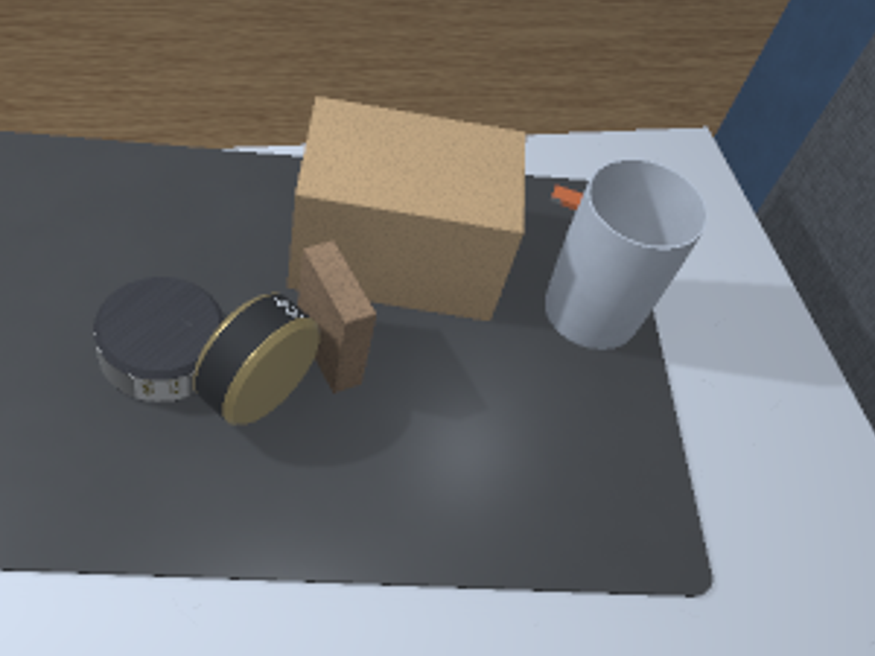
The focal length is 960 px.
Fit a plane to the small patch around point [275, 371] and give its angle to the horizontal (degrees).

Approximately 90°

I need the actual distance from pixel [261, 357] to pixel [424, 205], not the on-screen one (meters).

Approximately 0.155 meters

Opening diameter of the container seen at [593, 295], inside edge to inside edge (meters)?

Approximately 0.078 meters

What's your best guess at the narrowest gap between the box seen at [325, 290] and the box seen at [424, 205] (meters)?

Approximately 0.018 meters

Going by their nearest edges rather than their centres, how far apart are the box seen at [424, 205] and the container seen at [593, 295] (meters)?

Approximately 0.037 meters

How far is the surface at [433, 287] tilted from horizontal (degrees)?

Approximately 90°

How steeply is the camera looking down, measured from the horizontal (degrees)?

Approximately 51°

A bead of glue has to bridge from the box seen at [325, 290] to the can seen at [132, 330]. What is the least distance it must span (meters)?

Approximately 0.054 meters

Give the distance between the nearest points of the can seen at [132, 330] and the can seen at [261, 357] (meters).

Approximately 0.009 meters

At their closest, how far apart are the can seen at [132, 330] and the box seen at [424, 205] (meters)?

Approximately 0.063 meters

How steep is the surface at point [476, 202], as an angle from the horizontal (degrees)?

Approximately 0°

